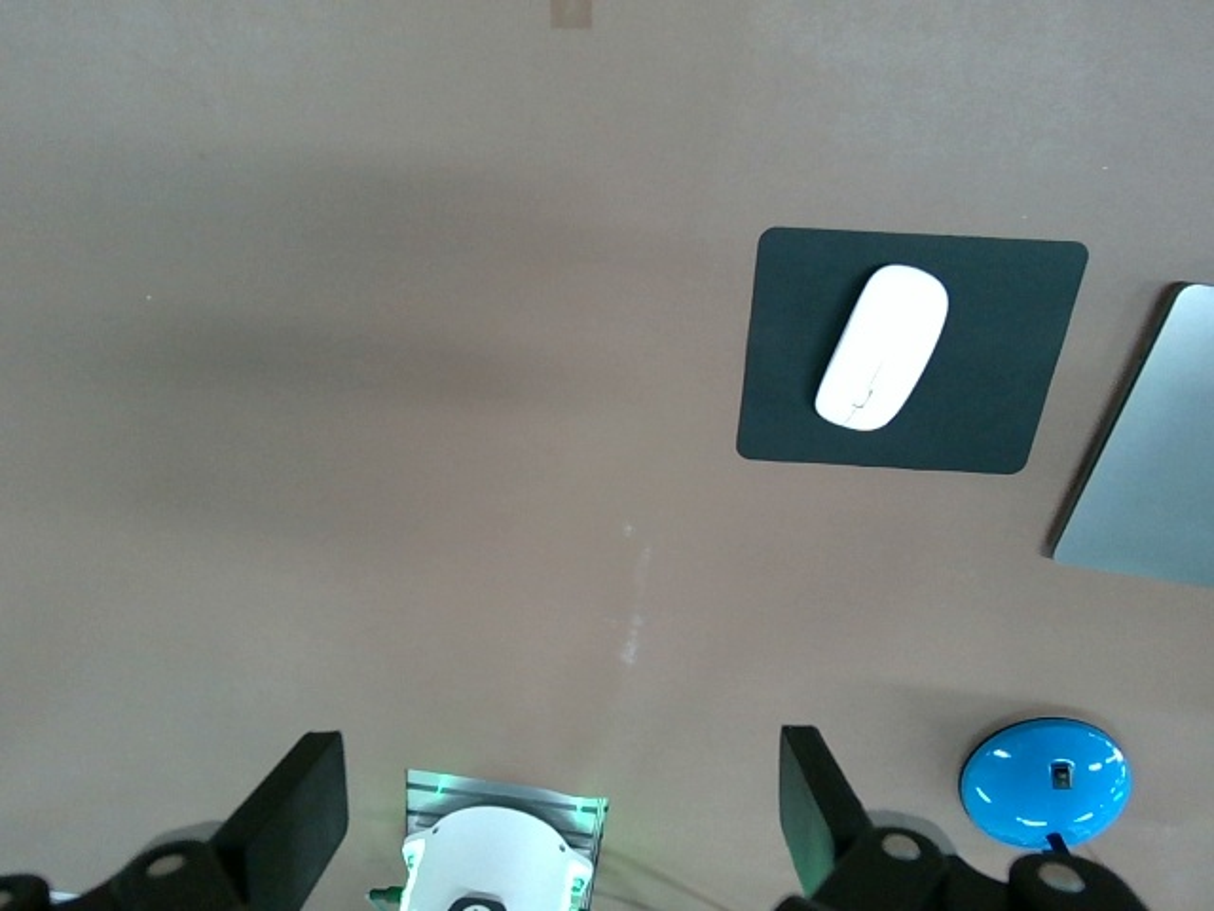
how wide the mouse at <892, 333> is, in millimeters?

roughly 59mm

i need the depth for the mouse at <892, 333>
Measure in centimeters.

roughly 46.7cm

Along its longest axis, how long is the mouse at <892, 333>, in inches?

roughly 4.4in

